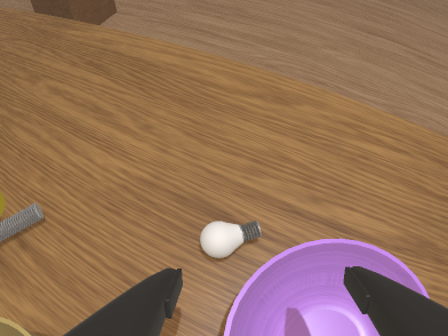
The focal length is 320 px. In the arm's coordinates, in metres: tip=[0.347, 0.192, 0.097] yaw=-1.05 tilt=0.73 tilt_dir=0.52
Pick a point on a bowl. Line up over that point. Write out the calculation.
Bowl: at (309, 316)
Where the gripper would land if it went straight down: (255, 307)
Error right in the image ≈ 0.039 m
Error up in the image ≈ -0.005 m
Image right, in the arm's axes = (cos(yaw), sin(yaw)) = (cos(-1.05), sin(-1.05)) = (0.498, -0.867)
Image up, in the arm's axes = (-sin(yaw), cos(yaw)) = (0.867, 0.498)
Move = error right × image right + error up × image up = 0.039 × (0.498, -0.867) + (-0.005) × (0.867, 0.498) = (0.015, -0.036) m
Goal = tip + move = (0.347, 0.192) + (0.015, -0.036) = (0.362, 0.156) m
Distance to move = √(0.015² + (-0.036)²) = 0.039 m
Already lined up (within 0.02 m)? 0.039 ≥ 0.02, so no
